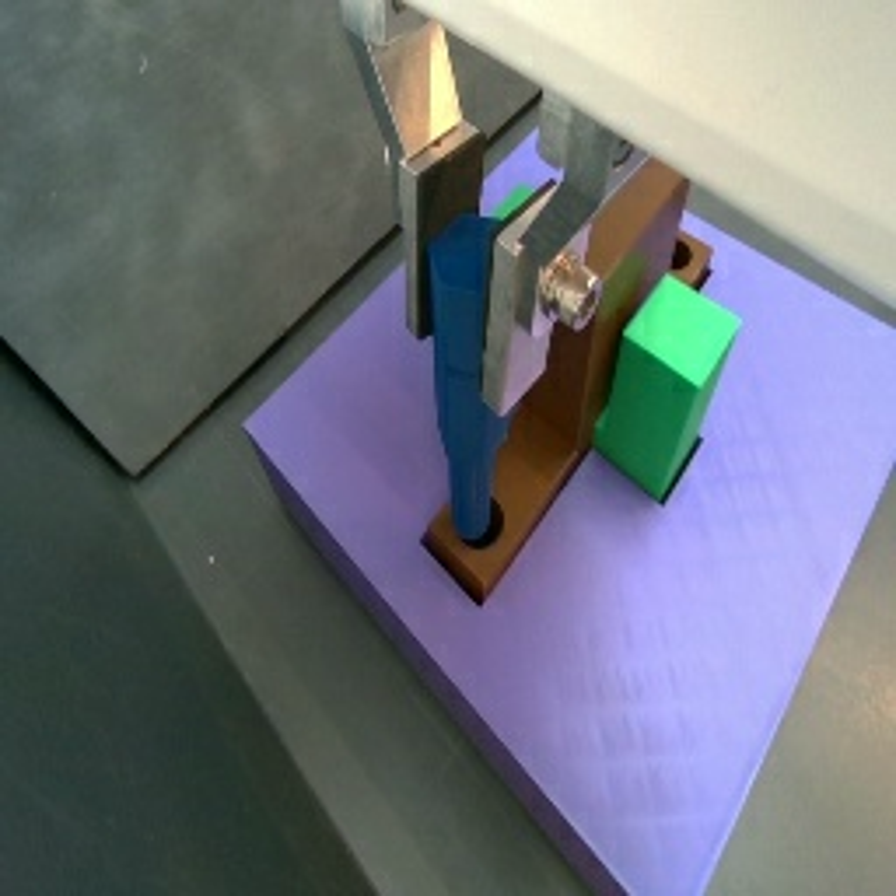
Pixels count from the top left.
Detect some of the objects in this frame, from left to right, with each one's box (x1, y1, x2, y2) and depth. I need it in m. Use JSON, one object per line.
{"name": "purple square base", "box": [248, 220, 896, 896], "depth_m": 0.198}
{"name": "brown plastic bracket", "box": [424, 161, 710, 606], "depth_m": 0.180}
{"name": "green rectangular block", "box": [595, 276, 742, 500], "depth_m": 0.190}

